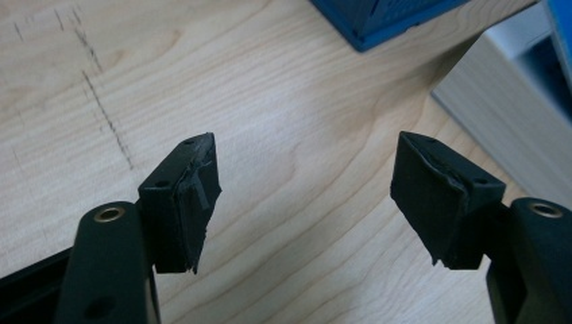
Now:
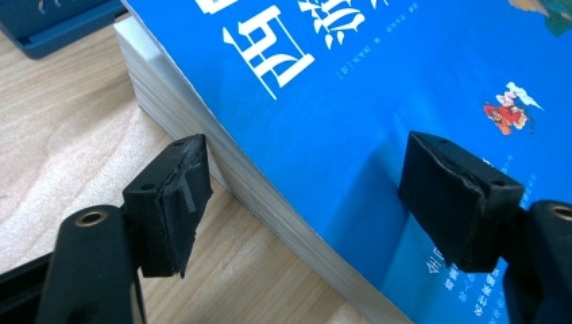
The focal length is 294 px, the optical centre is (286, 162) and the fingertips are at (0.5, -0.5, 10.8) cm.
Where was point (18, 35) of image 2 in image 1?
[359, 35]
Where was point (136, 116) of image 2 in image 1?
[427, 105]
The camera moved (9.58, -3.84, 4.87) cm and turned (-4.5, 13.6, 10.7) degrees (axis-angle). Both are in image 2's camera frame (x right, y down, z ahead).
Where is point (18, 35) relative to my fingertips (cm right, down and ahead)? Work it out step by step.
In image 1: (359, 35)
Lens distortion: small
Without the rotation = (359, 35) rotated by (4.5, -13.6, -10.7) degrees = (262, 4)
Disparity in x = 262 - 18 = 244 px
Pixels from centre = 262 - 286 = -24 px
Depth = (focal length × move right - pixels from centre × move ahead) / disparity = (294 × 9.58 - (-24) × 4.87) / 244 = (2816.52 - (-116.88)) / 244 = 2933.4 / 244 = 12.0 cm
Right of the camera = (x - centre x) × depth / focal length = (18 - 286) × 12.0 / 294 = -10.9 cm
Down from the camera = (y - centre y) × depth / focal length = (35 - 162) × 12.0 / 294 = -5.2 cm
From the fingertips = (right, down, depth) - fingertips = (-10.9, -5.2, 12.0) - (0.5, -0.5, 10.8) = (-11.4, -4.7, 1.2) cm
Between the fingers? no
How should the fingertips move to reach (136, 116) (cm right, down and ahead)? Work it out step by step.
In image 1: (427, 105)
Lens distortion: small
Without the rotation = (427, 105) rotated by (4.5, -13.6, -10.7) degrees = (337, 68)
Disparity in x = 337 - 136 = 201 px
Pixels from centre = 337 - 286 = 51 px
Depth = (focal length × move right - pixels from centre × move ahead) / disparity = (294 × 9.58 - 51 × 4.87) / 201 = (2816.52 - 248.37) / 201 = 2568.15 / 201 = 12.8 cm
Right of the camera = (x - centre x) × depth / focal length = (136 - 286) × 12.8 / 294 = -6.5 cm
Down from the camera = (y - centre y) × depth / focal length = (116 - 162) × 12.8 / 294 = -2.0 cm
From the fingertips = (right, down, depth) - fingertips = (-6.5, -2.0, 12.8) - (0.5, -0.5, 10.8) = (-7.0, -1.5, 2.0) cm
Between the fingers? no
